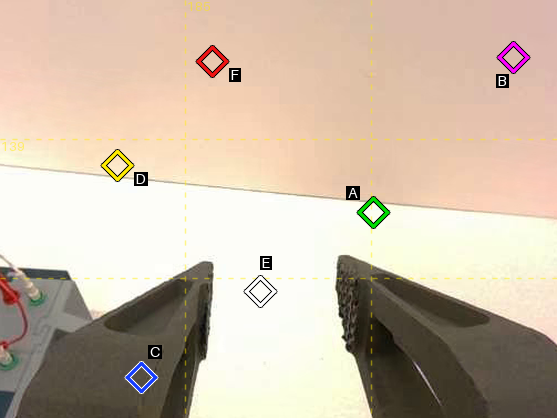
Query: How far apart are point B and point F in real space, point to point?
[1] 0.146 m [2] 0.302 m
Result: 2
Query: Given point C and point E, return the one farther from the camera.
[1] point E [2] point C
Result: 1
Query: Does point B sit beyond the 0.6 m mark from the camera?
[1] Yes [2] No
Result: 2
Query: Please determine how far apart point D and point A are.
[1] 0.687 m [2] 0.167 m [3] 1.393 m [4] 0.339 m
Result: 4
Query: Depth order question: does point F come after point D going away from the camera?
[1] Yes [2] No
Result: 2
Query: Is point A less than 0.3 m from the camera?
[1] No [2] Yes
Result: 1
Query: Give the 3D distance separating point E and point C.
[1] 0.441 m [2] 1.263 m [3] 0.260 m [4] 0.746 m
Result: 1
